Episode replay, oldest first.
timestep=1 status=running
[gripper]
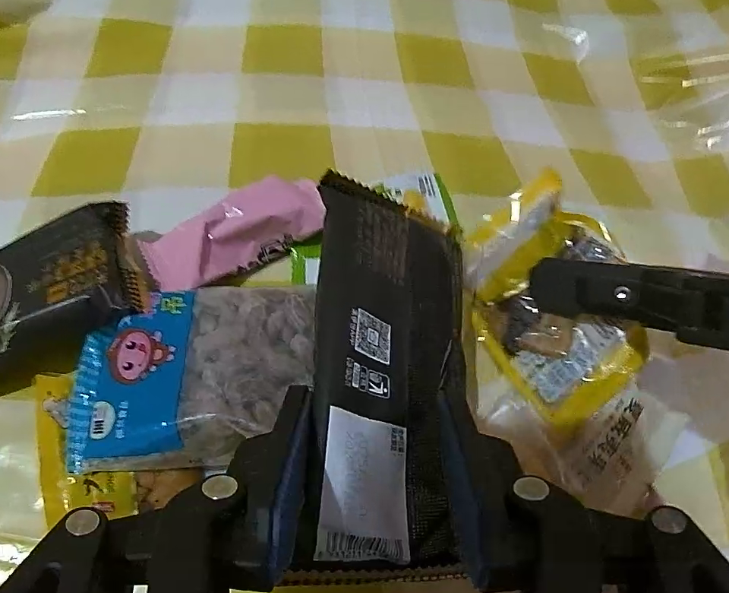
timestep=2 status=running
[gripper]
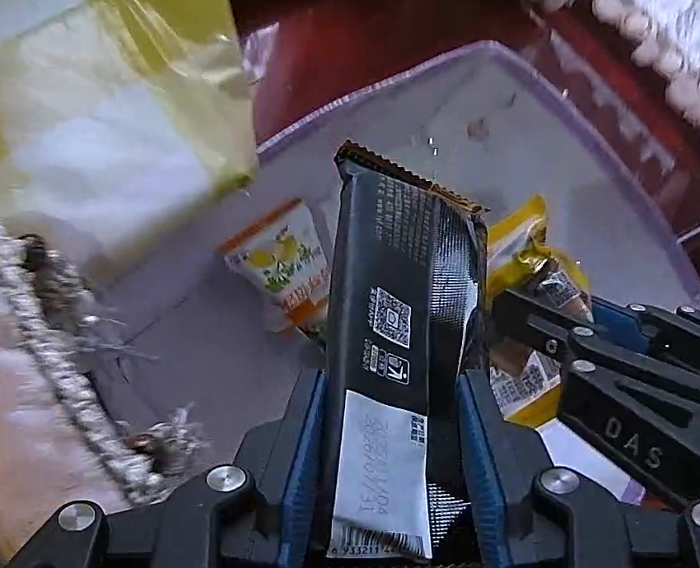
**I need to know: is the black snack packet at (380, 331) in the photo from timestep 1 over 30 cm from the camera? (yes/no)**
No.

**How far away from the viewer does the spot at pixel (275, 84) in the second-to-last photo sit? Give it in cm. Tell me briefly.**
27.2 cm.

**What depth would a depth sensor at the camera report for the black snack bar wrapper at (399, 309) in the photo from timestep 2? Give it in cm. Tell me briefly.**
Looks like 11.5 cm.

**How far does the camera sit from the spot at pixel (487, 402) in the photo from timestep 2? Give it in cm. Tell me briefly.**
Approximately 9.6 cm.

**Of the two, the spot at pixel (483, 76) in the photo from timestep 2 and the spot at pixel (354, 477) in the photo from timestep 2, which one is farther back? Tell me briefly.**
The spot at pixel (483, 76) in the photo from timestep 2 is the more distant one.

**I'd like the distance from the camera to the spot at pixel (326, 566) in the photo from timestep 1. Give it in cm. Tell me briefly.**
About 9.0 cm.

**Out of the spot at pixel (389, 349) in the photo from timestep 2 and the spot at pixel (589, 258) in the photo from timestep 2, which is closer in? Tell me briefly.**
The spot at pixel (389, 349) in the photo from timestep 2 sits closer.

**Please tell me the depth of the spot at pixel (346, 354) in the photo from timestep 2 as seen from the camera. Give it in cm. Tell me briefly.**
Depth: 10.4 cm.

